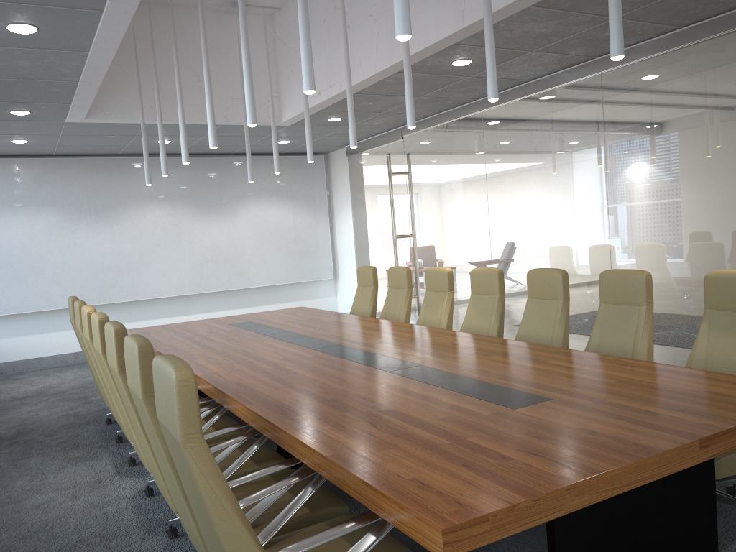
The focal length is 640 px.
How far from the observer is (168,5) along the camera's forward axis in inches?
328

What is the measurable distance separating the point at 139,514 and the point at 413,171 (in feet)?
23.1

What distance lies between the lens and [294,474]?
3.18 m

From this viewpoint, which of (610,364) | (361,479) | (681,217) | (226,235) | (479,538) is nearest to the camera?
(479,538)

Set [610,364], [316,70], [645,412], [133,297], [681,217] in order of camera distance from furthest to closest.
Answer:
[133,297], [316,70], [681,217], [610,364], [645,412]

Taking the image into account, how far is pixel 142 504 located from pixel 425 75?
509 cm

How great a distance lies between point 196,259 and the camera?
11.6 meters

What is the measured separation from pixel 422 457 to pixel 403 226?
818 cm

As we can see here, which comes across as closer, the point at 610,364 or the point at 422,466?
the point at 422,466

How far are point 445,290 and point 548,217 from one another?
6.29ft

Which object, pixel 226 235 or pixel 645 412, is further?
pixel 226 235

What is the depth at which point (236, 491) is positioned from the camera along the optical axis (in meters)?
3.53

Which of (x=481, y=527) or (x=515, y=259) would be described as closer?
(x=481, y=527)

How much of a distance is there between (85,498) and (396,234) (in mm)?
6993

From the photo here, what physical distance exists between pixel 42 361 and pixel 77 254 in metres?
1.85

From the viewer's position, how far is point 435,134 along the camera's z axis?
376 inches

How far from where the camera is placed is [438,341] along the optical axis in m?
5.20

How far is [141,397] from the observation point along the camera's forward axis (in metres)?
2.89

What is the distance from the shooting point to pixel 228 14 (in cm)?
872

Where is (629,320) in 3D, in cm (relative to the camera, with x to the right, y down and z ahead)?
(191, 33, 465)

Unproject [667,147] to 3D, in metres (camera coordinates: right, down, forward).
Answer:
(2.93, -1.26, 6.24)

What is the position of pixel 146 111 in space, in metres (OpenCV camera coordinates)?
(-2.85, -2.13, 8.23)

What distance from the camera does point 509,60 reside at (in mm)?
6629
